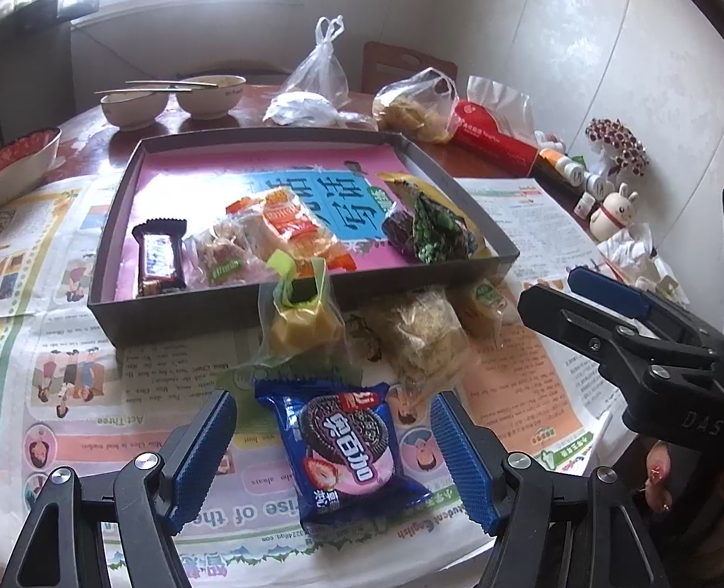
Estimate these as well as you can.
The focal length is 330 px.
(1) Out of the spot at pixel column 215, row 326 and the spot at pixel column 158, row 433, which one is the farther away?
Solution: The spot at pixel column 215, row 326
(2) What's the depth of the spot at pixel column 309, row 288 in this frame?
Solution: 164 mm
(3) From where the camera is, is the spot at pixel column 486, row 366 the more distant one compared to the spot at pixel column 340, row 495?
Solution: Yes
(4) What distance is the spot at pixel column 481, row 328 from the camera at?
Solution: 218 mm
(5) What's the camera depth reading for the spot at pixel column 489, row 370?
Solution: 209 mm
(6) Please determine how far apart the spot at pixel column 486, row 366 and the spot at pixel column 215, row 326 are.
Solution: 178 mm
